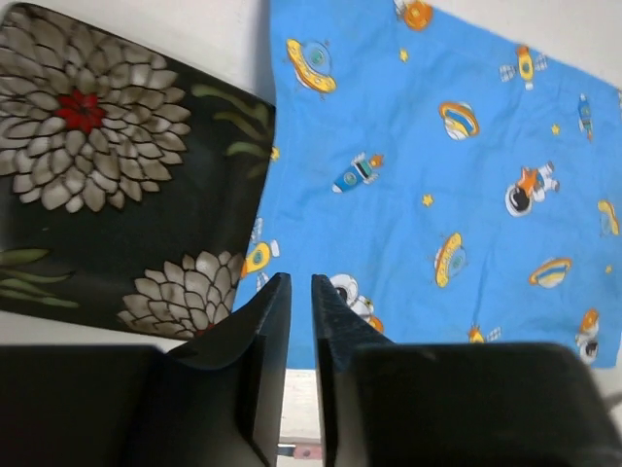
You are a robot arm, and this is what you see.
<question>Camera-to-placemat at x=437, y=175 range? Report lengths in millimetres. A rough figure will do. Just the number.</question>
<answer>382</answer>
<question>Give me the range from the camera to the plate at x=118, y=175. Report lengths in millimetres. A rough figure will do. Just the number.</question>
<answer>274</answer>
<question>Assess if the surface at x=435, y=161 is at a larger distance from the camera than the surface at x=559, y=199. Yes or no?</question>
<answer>no</answer>
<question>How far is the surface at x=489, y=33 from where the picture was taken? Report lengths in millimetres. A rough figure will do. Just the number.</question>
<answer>393</answer>
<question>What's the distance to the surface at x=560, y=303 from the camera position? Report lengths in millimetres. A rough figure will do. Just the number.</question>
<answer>457</answer>
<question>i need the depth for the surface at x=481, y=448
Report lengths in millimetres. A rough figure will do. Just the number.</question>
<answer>29</answer>
